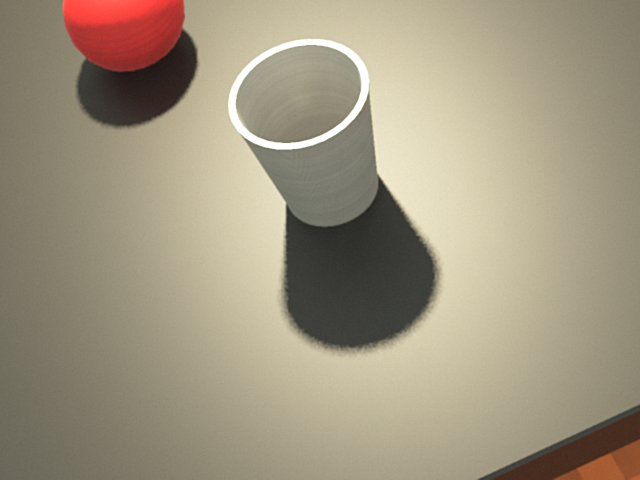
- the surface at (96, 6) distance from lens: 1033 millimetres.
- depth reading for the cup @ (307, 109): 981 millimetres.
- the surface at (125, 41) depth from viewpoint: 1037 millimetres.
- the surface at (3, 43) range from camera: 1119 millimetres.
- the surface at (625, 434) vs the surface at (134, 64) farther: The surface at (134, 64).
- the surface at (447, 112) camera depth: 1006 millimetres.
